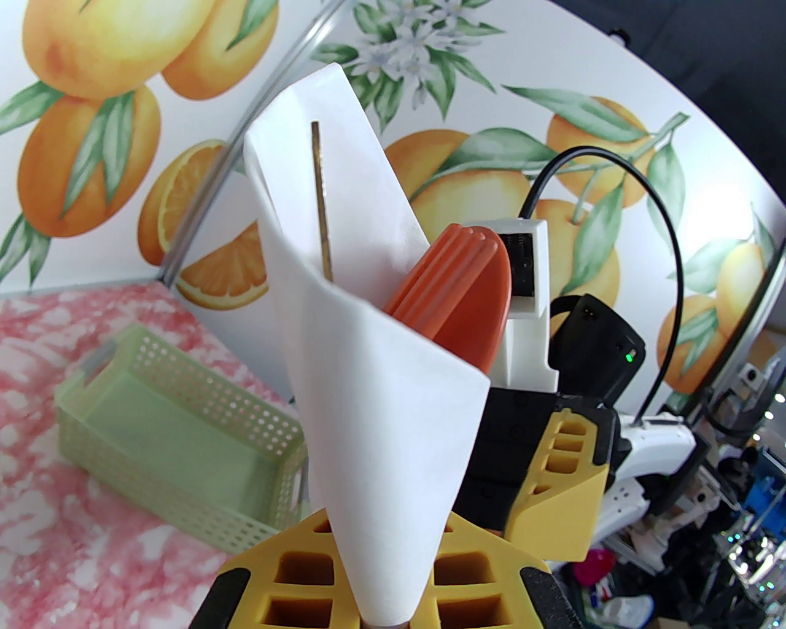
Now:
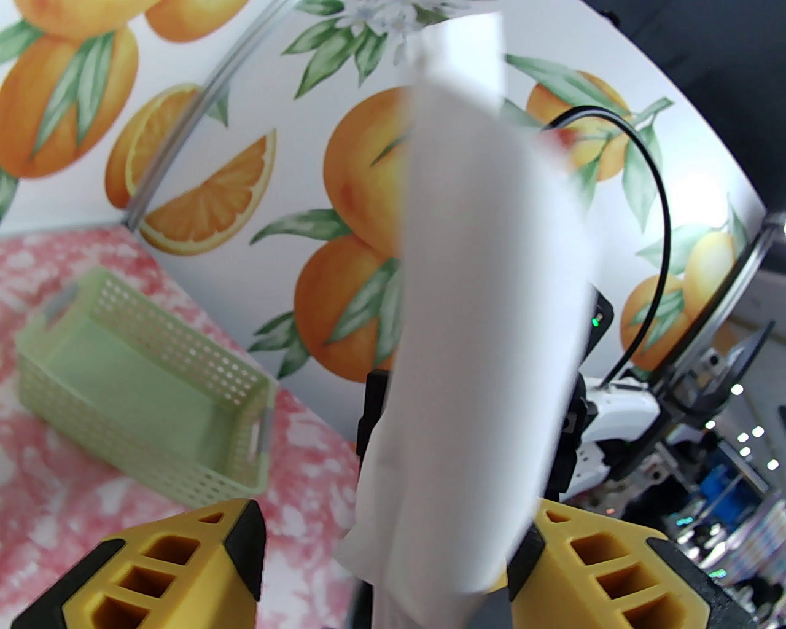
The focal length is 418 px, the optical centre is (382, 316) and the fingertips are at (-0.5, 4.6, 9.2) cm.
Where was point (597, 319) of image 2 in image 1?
[631, 355]
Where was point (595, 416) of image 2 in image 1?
[629, 452]
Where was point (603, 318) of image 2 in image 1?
[637, 353]
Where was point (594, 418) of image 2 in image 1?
[628, 453]
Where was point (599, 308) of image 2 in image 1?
[631, 343]
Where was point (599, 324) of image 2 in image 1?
[633, 359]
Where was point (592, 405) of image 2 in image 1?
[626, 442]
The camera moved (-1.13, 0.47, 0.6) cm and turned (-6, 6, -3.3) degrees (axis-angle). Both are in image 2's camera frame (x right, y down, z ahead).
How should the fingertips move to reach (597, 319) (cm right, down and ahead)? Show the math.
Match in image 1: (631, 355)
Lens distortion: too large to triangulate
Depth ~ 22.6 cm
Right of the camera ~ 12.9 cm
Down from the camera ~ 0.2 cm
From the fingertips = (right, down, depth) - fingertips = (12.9, 0.2, 22.6) - (-0.5, 4.6, 9.2) = (13.4, -4.4, 13.4) cm
Between the fingers? no
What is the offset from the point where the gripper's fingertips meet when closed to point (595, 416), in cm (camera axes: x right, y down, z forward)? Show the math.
Match in image 1: (629, 452)
Lens distortion: too large to triangulate
Depth ~ 28.9 cm
Right of the camera ~ 16.8 cm
Down from the camera ~ 7.9 cm
From the fingertips = (right, down, depth) - fingertips = (16.8, 7.9, 28.9) - (-0.5, 4.6, 9.2) = (17.3, 3.3, 19.7) cm
Between the fingers? no
